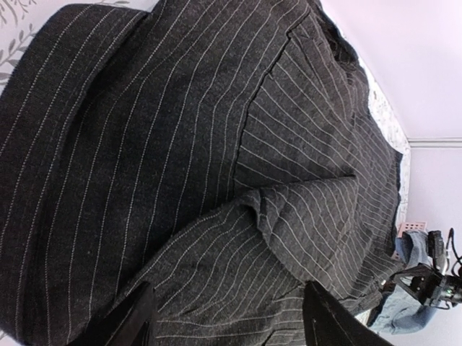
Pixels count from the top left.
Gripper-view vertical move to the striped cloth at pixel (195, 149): Up
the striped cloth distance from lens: 13 centimeters
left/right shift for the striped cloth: Left by 2 centimeters
